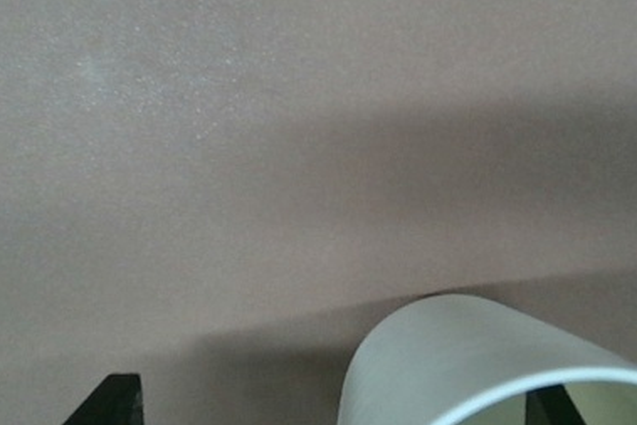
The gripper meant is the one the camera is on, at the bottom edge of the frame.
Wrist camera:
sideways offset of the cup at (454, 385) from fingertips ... 0.024 m right
